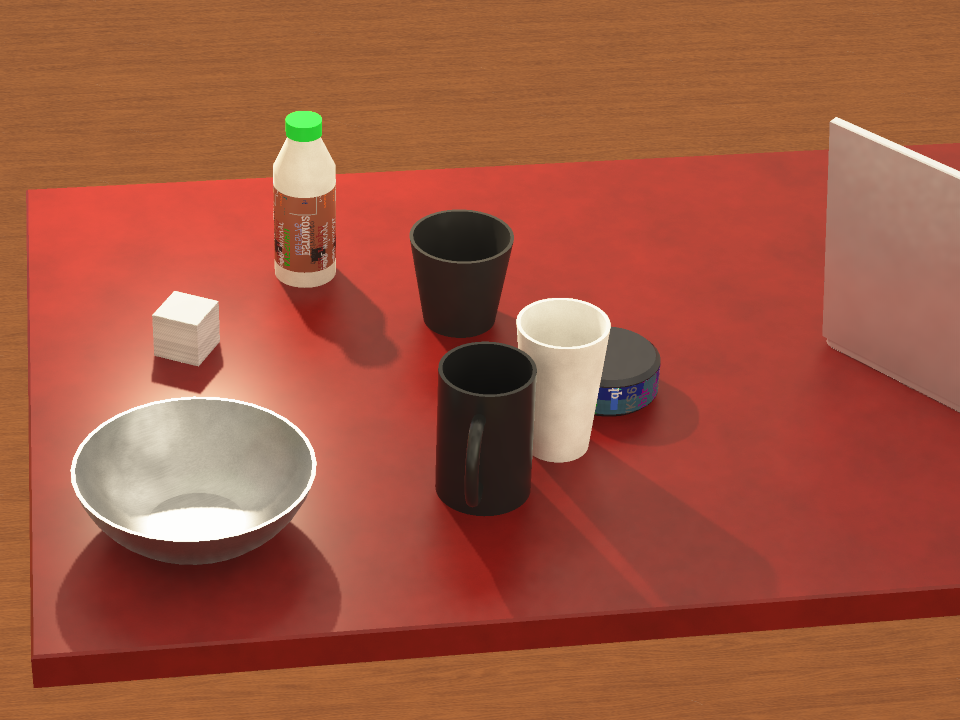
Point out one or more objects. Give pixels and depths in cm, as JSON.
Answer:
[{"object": "cube", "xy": [186, 328], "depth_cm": 199.3}]

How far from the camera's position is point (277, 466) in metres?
1.86

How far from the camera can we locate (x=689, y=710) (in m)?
2.85

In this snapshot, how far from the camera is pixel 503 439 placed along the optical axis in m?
1.82

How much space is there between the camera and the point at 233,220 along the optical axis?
2.20 meters

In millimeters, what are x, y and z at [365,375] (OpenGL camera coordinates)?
(-92, -12, -2006)

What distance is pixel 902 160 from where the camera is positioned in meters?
1.89

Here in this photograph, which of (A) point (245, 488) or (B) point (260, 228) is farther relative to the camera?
(B) point (260, 228)

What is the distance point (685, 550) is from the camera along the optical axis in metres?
1.83

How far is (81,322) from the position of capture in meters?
2.06

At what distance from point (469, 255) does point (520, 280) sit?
0.07 metres

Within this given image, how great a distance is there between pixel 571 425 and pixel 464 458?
105mm

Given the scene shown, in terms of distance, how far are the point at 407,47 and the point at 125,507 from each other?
2.46 m

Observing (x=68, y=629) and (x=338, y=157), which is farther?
(x=338, y=157)

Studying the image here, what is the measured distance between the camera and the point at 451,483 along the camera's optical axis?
185.2 cm

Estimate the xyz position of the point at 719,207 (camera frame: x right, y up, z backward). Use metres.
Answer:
(0.215, 0.137, -2.246)

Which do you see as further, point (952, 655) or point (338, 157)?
point (338, 157)

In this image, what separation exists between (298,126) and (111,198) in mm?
262
